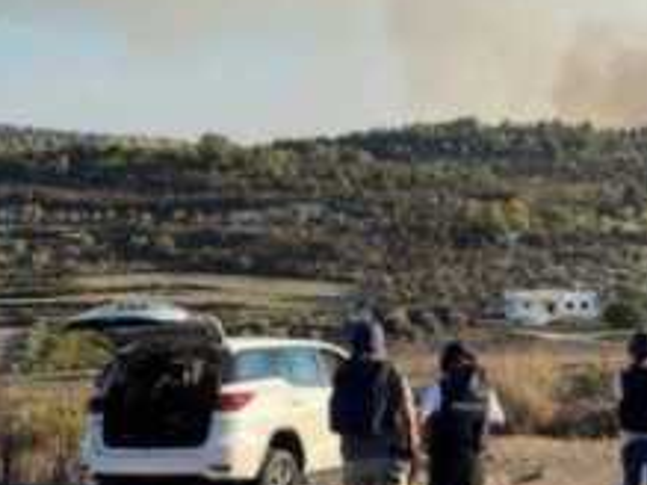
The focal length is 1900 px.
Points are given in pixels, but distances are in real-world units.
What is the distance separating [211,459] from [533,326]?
43972 millimetres

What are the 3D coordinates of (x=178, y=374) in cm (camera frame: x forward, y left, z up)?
(1645, 124, -113)

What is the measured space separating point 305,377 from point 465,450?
15.2 feet

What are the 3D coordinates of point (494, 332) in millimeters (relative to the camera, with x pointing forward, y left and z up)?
(57863, -5217, -2742)

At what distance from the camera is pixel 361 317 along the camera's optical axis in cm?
1145

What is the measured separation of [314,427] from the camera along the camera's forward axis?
16573mm

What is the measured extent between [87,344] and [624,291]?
27.7m

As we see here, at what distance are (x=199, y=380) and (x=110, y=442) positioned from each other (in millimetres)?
898

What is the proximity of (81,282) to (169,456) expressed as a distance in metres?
64.2

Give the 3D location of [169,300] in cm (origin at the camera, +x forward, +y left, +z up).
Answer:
(6844, 547, -205)

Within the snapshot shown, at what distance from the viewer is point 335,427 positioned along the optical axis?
11493mm

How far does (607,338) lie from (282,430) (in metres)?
39.7

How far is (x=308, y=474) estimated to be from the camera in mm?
16511

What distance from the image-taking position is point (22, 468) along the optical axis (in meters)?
19.9

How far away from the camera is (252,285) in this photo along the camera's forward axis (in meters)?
77.0

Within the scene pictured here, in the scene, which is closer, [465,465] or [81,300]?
[465,465]

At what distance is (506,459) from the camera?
2194cm

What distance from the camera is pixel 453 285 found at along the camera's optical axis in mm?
75326

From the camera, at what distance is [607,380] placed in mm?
33164
